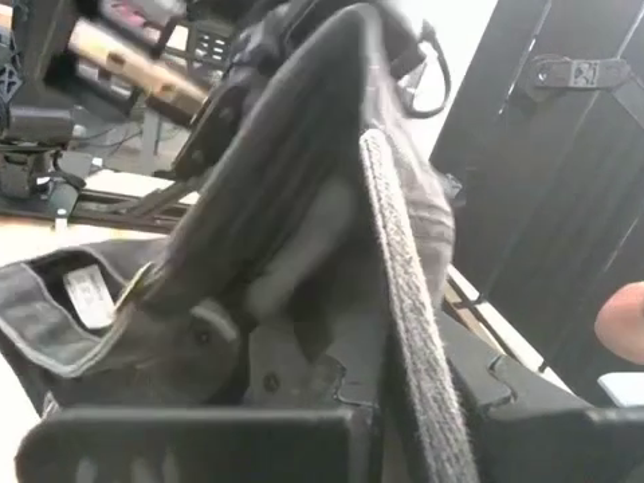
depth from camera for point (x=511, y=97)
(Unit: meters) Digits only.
2.341
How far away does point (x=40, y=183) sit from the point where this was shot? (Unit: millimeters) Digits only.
599
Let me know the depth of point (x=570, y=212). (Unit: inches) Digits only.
76.8
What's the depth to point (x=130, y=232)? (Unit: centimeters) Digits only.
63.2
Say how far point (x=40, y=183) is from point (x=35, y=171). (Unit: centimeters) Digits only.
2.2
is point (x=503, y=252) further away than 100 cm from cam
yes
